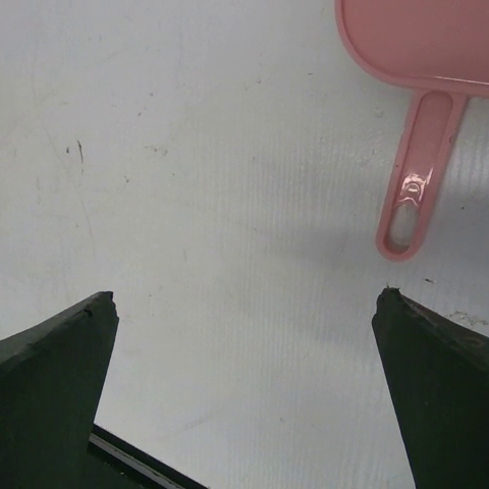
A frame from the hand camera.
How far does the hand have to reach forward to get level with the pink dustpan, in inches? No need to be exact. Number only.
4

Compared with the jaws, is the pink dustpan on the left or the right?
right

